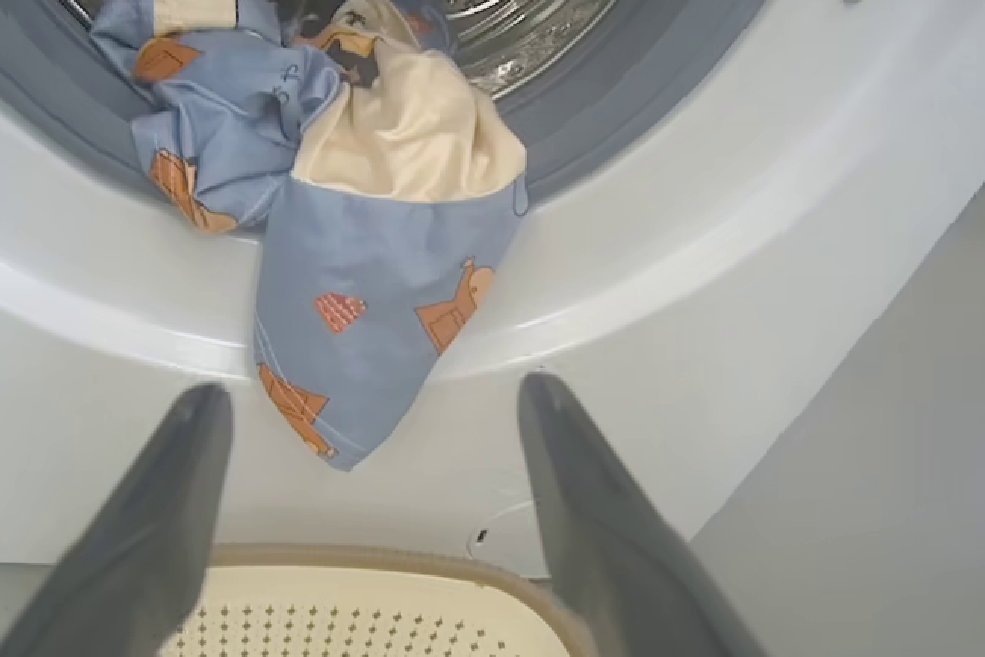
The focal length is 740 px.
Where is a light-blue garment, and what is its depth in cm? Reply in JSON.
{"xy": [377, 265], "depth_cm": 30.6}
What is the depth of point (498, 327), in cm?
37.6
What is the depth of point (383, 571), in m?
0.398
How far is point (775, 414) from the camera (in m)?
0.421
